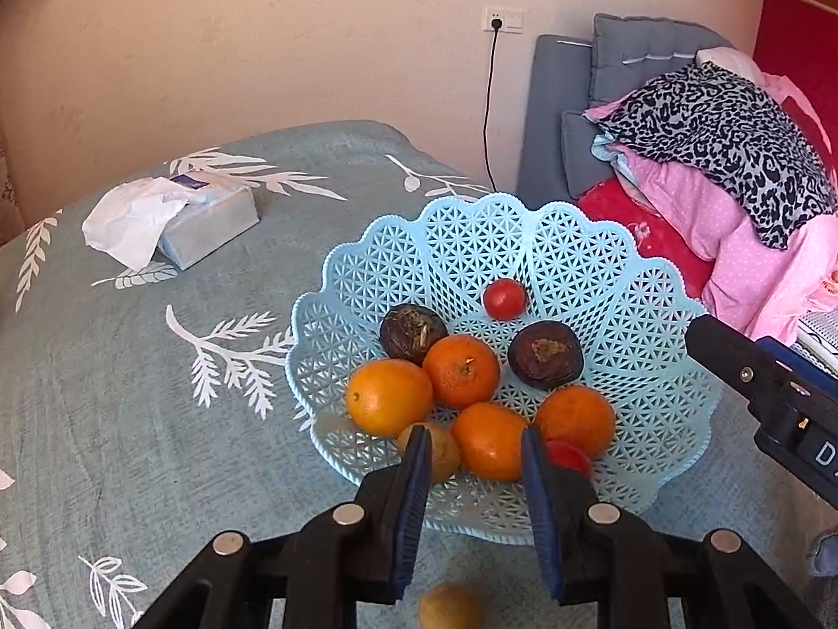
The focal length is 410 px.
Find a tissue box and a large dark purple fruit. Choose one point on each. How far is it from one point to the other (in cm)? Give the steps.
Tissue box: at (199, 229), depth ≈ 27.6 cm
Large dark purple fruit: at (544, 354), depth ≈ 21.5 cm
Gap across the image ≈ 28.5 cm
Depth gap = 27.6 - 21.5 = 6.1 cm
Straight-line distance = √(gap across the image² + depth gap²) = √(28.5² + 6.1²) = 29.1 cm
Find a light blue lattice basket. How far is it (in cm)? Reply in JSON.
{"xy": [584, 274], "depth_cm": 26.0}
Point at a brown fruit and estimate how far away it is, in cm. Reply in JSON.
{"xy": [448, 611], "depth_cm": 13.2}
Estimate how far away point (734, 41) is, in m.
1.861
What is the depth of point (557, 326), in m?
0.222
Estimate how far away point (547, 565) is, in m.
0.072
